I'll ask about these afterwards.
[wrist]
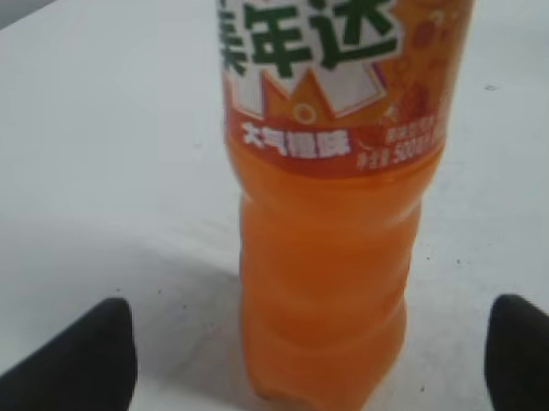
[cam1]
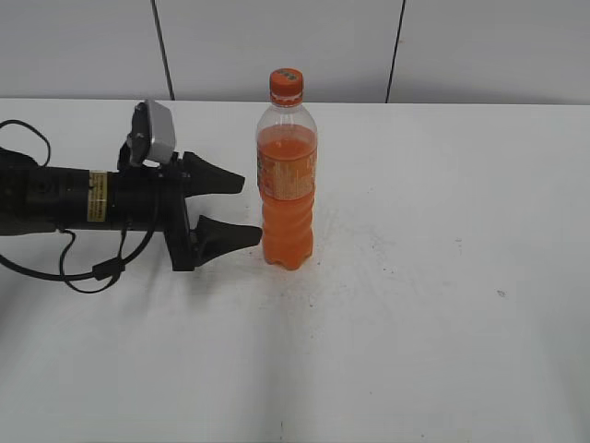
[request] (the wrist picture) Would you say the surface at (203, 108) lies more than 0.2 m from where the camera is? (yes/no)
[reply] yes
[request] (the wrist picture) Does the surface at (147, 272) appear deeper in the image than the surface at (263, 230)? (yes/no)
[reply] yes
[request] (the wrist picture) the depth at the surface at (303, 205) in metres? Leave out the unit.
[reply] 0.132
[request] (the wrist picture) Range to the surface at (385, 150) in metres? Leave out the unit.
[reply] 0.118
